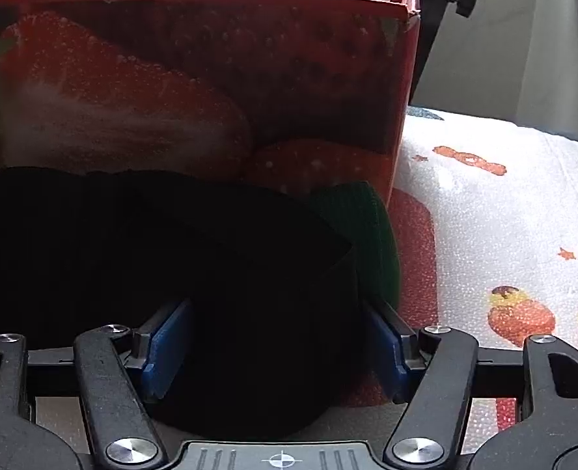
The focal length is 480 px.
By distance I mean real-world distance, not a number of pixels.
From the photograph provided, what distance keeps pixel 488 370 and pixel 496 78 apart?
113.8 centimetres

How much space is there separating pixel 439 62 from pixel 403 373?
1119mm

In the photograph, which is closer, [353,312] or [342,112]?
[353,312]

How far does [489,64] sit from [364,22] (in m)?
1.039

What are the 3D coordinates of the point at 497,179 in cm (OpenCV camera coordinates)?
(15.5, -3.9, 33.7)

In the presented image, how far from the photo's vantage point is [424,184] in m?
0.324

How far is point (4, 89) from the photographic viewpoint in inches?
8.70

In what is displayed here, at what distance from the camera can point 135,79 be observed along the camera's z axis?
0.199 metres

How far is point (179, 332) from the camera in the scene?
0.387ft

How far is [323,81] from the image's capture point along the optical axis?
0.594 feet

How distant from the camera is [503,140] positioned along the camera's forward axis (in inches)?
15.80

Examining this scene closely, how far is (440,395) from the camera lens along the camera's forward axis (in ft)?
0.247

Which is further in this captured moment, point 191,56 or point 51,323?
point 191,56

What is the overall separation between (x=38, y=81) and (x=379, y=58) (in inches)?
6.51

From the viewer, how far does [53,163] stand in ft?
0.780

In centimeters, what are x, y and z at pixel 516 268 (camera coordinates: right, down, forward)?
(12.5, 2.0, 24.7)

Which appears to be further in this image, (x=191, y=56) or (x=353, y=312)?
(x=191, y=56)

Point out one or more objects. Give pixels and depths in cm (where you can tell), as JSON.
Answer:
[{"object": "red strawberry box", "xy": [169, 84], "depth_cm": 19.7}, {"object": "green cloth", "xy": [364, 234]}]
